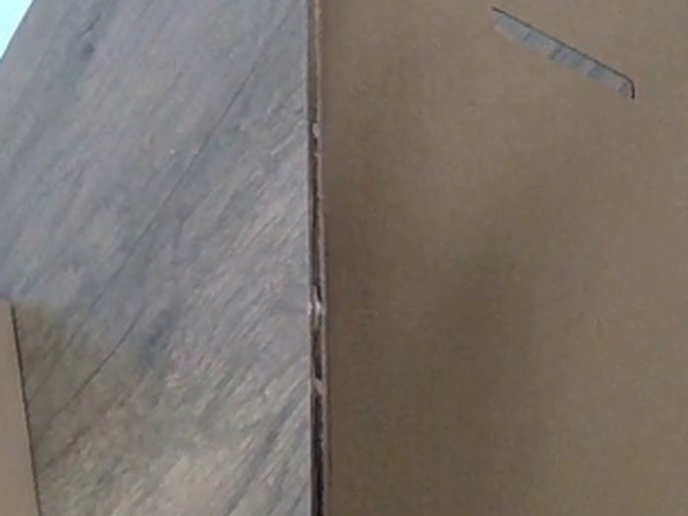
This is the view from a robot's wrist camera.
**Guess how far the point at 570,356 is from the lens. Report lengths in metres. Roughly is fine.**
Approximately 0.15 m.

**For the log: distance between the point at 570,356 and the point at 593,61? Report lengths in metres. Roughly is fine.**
Roughly 0.06 m.

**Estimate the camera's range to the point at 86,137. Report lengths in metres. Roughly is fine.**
It's roughly 0.48 m from the lens.

